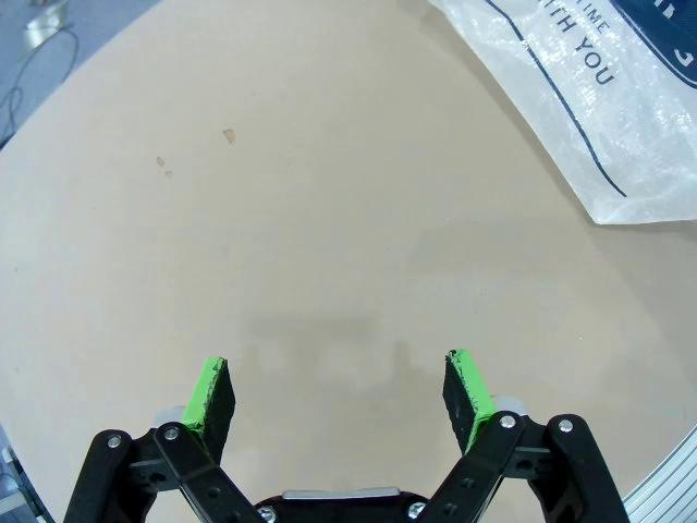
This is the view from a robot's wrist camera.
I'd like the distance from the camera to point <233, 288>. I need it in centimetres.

25.6 centimetres.

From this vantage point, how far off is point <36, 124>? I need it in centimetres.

29.2 centimetres.

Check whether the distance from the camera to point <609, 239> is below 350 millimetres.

Yes.

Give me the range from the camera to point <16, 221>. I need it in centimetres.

28.2 centimetres.

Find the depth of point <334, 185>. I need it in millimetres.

256 millimetres.

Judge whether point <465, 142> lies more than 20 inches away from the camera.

No.

